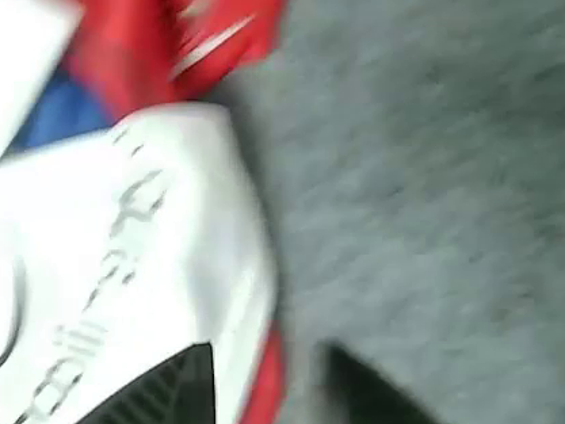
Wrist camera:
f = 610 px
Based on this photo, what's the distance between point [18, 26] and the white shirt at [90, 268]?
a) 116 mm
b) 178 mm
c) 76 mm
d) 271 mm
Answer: c
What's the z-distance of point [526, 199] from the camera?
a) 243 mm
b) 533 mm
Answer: a
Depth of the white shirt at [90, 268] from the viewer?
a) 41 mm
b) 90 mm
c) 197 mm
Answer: c
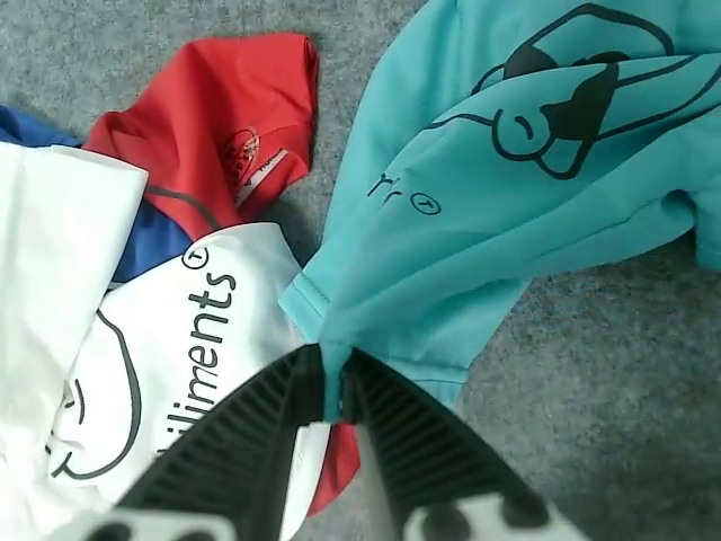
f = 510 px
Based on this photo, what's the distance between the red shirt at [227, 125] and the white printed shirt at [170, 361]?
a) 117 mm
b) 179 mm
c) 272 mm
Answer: a
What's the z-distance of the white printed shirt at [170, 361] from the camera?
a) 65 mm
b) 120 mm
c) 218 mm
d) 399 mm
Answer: c
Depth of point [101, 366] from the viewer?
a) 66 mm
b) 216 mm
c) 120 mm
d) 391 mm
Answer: b
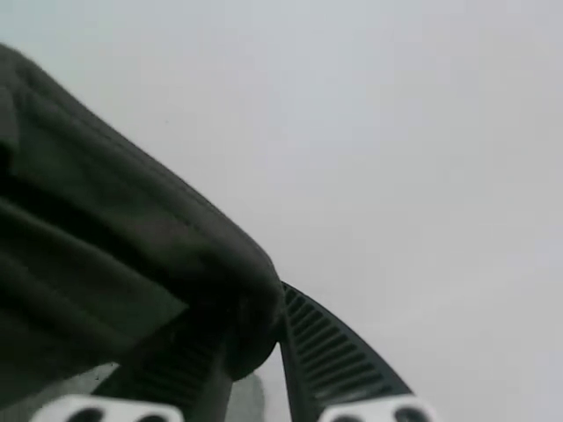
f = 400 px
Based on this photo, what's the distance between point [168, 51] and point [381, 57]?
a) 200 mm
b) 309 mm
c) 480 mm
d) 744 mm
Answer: a
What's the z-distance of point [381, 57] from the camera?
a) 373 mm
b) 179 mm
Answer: a
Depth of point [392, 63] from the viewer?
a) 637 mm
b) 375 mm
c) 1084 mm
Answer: b
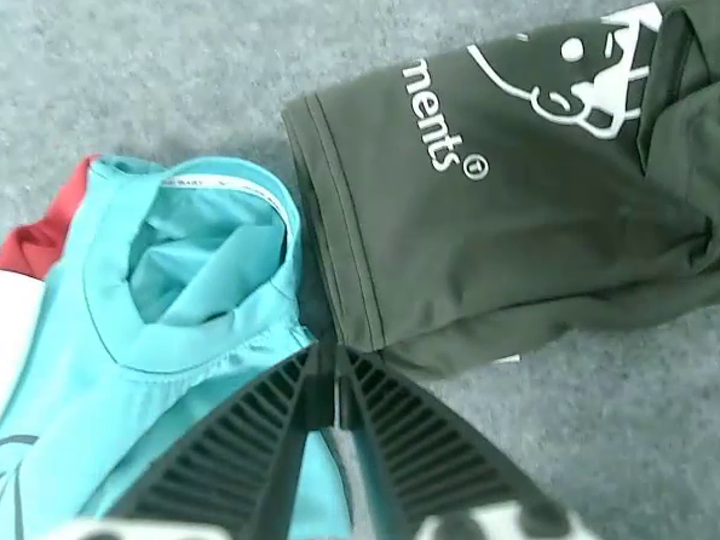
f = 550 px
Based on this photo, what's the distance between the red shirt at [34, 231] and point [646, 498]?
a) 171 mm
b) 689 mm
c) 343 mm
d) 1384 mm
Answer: c
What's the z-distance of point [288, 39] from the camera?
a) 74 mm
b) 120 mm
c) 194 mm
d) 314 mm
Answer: d
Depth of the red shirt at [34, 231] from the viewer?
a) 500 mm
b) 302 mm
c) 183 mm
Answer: b
